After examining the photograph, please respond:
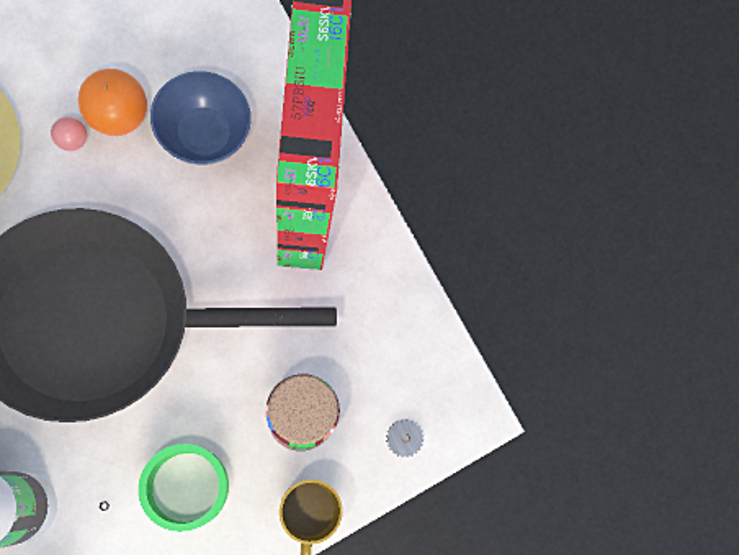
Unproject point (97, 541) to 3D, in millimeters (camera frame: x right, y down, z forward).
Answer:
(-299, 289, 938)

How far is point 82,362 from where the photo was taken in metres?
0.978

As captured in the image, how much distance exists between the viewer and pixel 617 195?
6.428 feet

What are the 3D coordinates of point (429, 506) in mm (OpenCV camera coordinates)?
(124, 476, 1748)

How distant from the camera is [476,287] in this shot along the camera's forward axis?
1872mm

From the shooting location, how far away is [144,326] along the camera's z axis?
3.264 ft

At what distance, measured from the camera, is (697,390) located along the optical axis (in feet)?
6.125

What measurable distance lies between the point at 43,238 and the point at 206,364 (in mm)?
233

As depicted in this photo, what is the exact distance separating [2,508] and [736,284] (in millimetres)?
1672

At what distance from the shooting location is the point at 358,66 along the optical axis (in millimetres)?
1969

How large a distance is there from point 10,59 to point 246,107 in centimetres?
29.2

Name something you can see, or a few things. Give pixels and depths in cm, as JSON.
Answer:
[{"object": "mug", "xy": [309, 516], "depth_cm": 96.2}, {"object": "jar", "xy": [303, 411], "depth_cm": 88.7}, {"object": "gear", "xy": [398, 442], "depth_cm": 98.7}, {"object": "ball", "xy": [69, 133], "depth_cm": 100.6}]

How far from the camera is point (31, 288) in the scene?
3.257ft

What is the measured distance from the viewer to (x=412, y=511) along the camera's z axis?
1743mm
